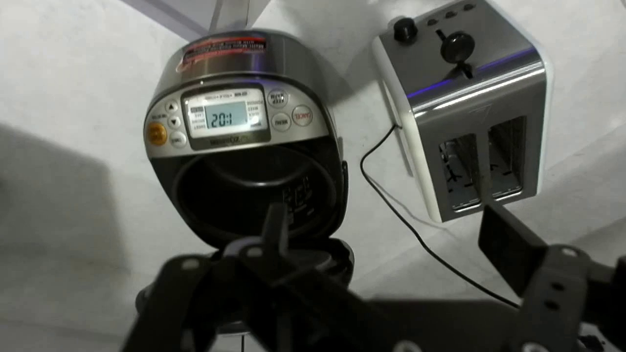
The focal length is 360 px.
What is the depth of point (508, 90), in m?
0.363
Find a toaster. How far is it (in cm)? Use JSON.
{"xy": [467, 109], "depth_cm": 37.3}
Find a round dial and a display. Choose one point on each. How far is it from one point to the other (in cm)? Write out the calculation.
Round dial: pixel (405, 31), depth: about 43.4 cm
Display: pixel (225, 114), depth: about 36.9 cm
Offset across the image: about 23.0 cm
Depth offset = 43.4 - 36.9 = 6.5 cm
Straight-line distance = sqrt(offset across the image^2 + depth offset^2) = sqrt(23.0^2 + 6.5^2) = 23.9 cm
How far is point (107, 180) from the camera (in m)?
0.651
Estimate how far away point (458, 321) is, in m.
0.088
